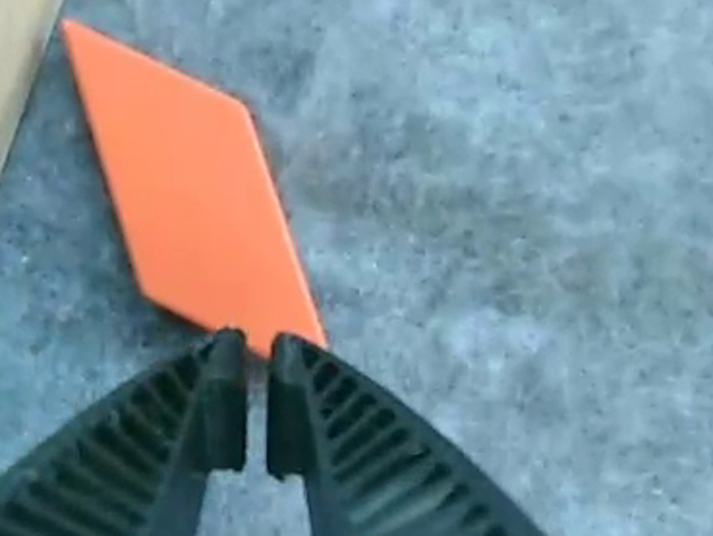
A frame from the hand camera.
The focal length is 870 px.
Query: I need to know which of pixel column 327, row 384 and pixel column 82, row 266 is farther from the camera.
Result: pixel column 82, row 266
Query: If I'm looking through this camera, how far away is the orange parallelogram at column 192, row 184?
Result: 13.6 cm
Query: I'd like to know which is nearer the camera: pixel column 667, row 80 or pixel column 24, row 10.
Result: pixel column 24, row 10
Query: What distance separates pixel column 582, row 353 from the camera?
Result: 15.4 cm
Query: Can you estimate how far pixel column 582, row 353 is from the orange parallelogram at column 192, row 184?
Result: 7.2 cm
